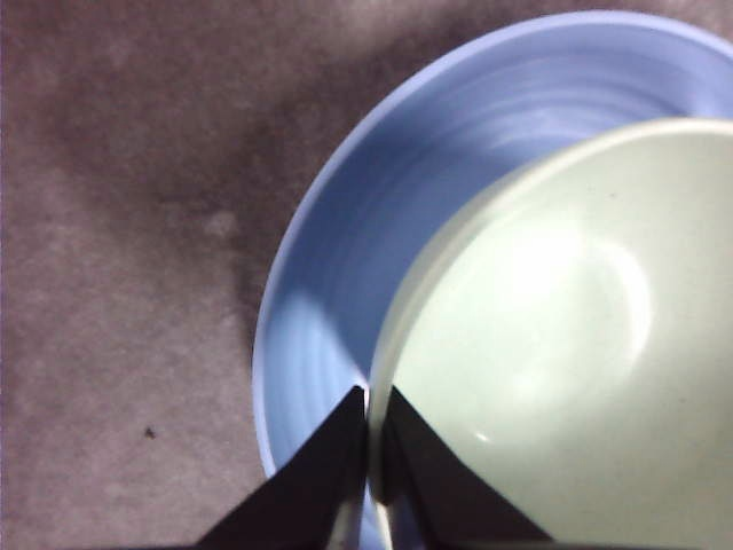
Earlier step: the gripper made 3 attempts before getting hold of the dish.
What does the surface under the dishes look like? It is a mottled brownish-grey surface.
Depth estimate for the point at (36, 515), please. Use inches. Looks like 6.5 inches.
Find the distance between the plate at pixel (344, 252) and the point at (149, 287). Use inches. 2.4 inches or so.
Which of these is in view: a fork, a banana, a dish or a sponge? Dish
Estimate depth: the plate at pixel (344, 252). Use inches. Roughly 6.2 inches.
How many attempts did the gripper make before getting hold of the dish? The gripper made 3 attempts before getting hold of the dish.
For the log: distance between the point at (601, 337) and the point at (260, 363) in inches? Close to 3.9 inches.
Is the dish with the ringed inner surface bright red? No, it is blue.
